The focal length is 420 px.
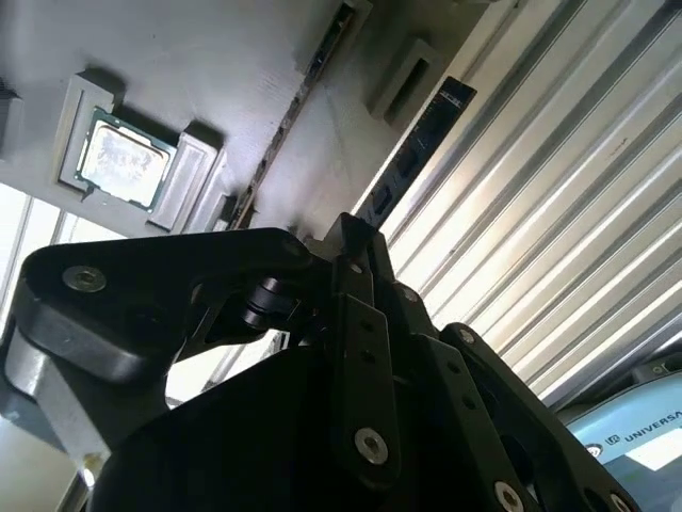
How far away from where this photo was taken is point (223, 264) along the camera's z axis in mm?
97

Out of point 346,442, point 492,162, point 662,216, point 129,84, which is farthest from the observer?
point 662,216

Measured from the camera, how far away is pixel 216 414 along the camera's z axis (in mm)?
67

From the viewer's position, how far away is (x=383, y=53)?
7.14 inches

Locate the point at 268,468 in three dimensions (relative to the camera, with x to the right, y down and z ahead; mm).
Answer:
(-11, 31, 61)

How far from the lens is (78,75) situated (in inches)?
6.82

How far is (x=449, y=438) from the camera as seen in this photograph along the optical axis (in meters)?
0.073

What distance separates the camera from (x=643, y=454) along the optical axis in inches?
12.15

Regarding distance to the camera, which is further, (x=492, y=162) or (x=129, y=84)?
(x=492, y=162)

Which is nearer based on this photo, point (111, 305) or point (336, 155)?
point (111, 305)

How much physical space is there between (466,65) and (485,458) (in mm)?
177

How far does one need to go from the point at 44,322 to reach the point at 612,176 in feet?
0.841

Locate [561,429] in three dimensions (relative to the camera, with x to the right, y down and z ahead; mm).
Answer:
(48, 38, 90)

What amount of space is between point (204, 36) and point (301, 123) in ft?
0.175

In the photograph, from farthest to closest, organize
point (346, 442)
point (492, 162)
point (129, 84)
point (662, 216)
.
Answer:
point (662, 216) → point (492, 162) → point (129, 84) → point (346, 442)

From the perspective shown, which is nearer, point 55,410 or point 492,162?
point 55,410

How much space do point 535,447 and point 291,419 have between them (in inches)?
2.13

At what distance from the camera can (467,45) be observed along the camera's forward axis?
0.188 m

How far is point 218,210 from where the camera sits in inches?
8.39

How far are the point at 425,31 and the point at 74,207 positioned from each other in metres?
0.188

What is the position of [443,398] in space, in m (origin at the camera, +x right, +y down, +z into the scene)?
(0.020, 0.027, 0.080)

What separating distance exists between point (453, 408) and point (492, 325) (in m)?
0.217

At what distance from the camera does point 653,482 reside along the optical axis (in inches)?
12.88
